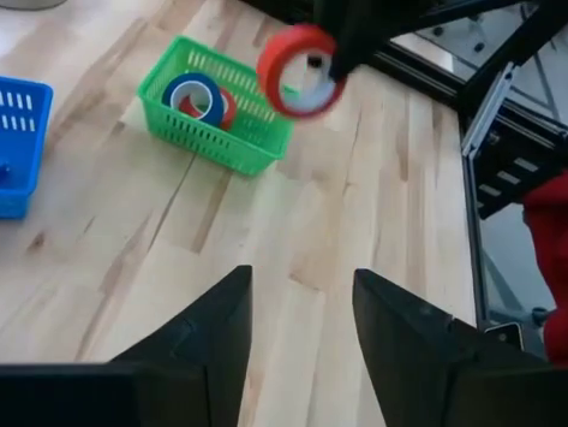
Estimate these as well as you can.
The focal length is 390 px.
the surface at (352, 369) distance from lens (m): 0.406
the surface at (360, 78) distance from lens (m): 0.719
the blue roll at (191, 94) distance from lens (m): 0.423
the surface at (105, 249) distance from lens (m): 0.364
the surface at (277, 236) distance from lens (m): 0.452
the surface at (39, 107) distance from lens (m): 0.350
